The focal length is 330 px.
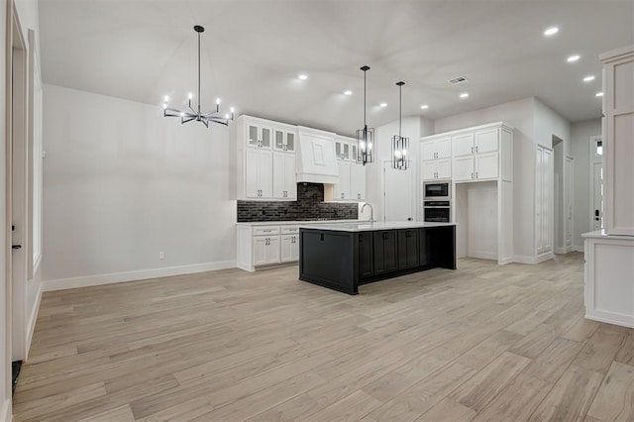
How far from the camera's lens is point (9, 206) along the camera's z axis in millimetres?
1790

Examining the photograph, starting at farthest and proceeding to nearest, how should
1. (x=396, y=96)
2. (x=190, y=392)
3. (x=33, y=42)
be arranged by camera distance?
(x=396, y=96) > (x=33, y=42) > (x=190, y=392)

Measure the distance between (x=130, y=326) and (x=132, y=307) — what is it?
0.71 m

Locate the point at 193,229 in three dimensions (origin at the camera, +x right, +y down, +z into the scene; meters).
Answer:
(-2.30, 0.34, 6.12)

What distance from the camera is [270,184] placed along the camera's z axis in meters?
6.83

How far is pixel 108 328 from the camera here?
325cm

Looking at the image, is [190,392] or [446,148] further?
[446,148]

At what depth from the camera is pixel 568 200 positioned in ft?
27.9

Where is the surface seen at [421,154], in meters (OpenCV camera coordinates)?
(2.51, -1.37, 7.90)

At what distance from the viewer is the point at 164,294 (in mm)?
4527

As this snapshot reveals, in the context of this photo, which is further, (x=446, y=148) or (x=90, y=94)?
(x=446, y=148)

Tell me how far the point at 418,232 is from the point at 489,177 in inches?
88.3

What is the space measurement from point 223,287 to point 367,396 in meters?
3.36

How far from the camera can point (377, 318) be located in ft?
11.4

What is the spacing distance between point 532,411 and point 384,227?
10.7 feet

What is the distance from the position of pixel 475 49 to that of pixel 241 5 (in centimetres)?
326

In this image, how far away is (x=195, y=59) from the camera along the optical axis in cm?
473

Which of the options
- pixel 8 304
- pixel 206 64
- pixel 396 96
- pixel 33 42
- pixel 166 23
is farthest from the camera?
pixel 396 96

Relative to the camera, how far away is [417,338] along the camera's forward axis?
2936 mm

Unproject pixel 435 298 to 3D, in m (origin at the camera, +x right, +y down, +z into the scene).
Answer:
(1.51, 1.12, 4.19)

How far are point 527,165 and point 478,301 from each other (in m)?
4.19

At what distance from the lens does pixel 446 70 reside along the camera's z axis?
17.7 feet

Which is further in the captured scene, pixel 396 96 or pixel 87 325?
pixel 396 96
